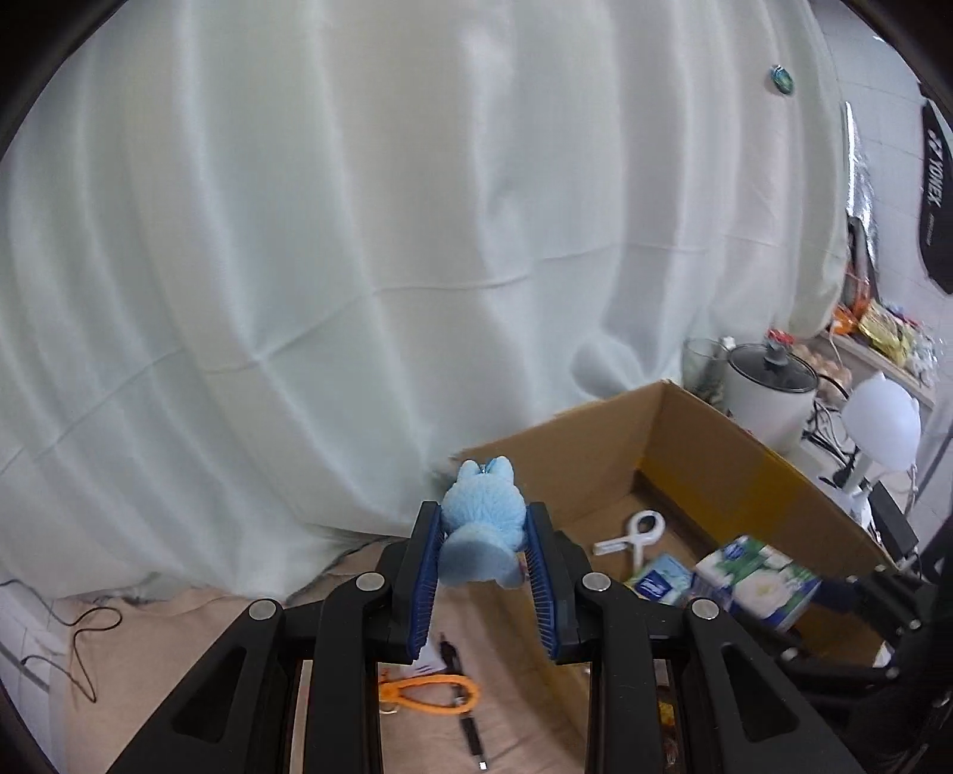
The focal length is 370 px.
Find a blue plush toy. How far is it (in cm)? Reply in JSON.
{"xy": [484, 511], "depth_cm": 11.2}
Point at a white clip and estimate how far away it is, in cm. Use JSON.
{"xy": [647, 525], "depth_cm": 39.5}
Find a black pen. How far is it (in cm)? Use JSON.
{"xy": [448, 651], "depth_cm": 30.4}
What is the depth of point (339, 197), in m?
0.221
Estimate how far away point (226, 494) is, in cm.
32.5
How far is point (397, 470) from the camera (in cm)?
34.3
